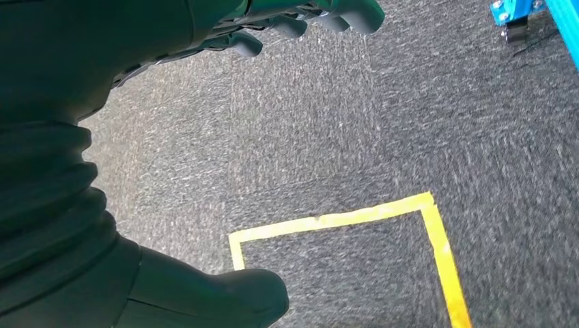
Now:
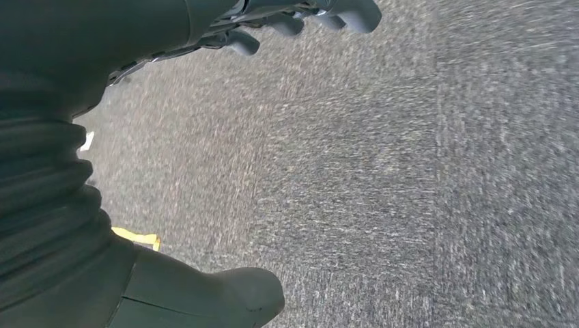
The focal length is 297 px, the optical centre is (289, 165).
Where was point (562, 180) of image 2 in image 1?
out of view
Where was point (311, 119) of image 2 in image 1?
out of view
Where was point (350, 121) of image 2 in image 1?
out of view
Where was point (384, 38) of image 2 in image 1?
out of view
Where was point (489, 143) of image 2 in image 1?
out of view
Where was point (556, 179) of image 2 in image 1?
out of view
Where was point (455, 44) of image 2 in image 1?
out of view
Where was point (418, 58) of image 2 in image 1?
out of view
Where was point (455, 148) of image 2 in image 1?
out of view
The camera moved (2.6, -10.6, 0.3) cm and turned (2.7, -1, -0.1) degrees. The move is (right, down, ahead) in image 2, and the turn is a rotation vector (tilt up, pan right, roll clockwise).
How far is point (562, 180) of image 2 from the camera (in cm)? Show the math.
In image 1: out of view, so can't triangulate
Estimated depth ≈ 15.0 cm
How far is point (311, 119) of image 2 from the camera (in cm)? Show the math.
In image 1: out of view, so can't triangulate
Estimated depth ≈ 24.7 cm
